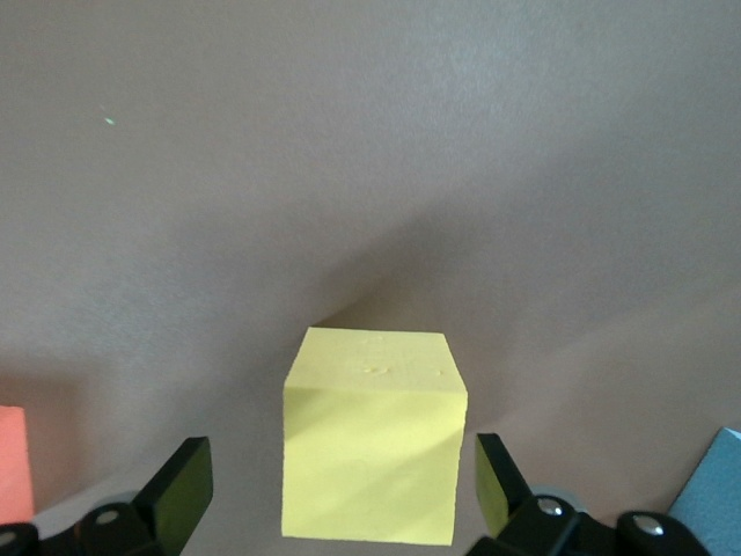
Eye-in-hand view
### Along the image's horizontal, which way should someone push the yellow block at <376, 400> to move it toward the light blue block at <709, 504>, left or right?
right

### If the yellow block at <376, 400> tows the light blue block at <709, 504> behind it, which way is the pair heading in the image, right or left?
left

